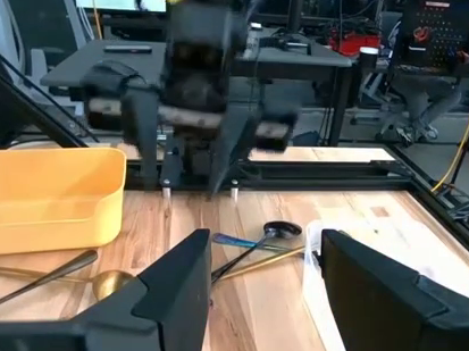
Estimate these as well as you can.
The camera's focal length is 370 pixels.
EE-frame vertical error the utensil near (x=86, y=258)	18.2 centimeters down
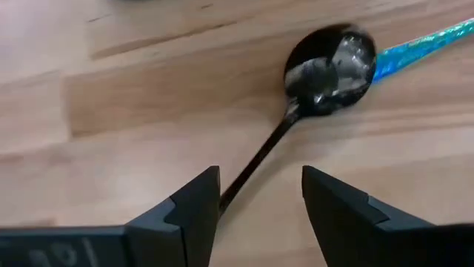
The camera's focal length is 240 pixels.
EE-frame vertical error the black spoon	4.5 centimeters up
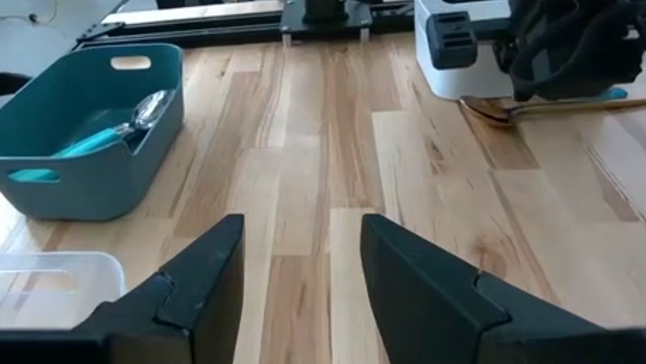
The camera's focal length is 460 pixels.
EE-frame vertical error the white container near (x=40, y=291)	15.6 centimeters down
